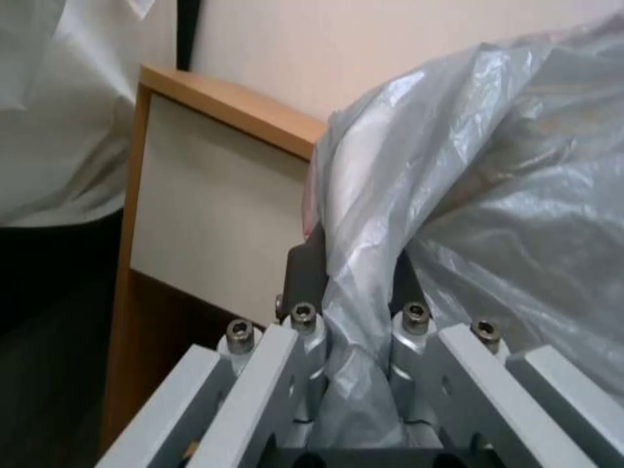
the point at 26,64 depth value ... 177 mm
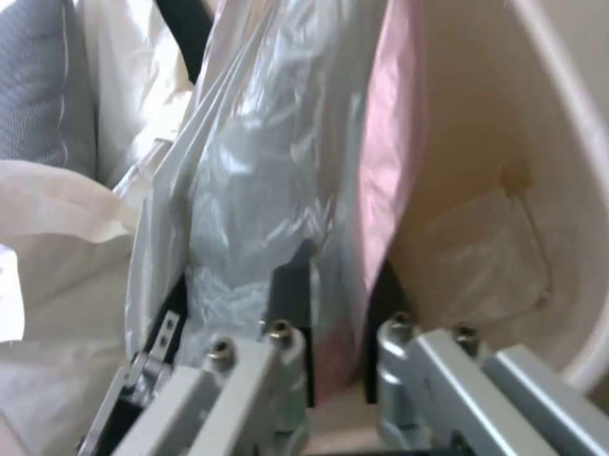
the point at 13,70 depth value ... 492 mm
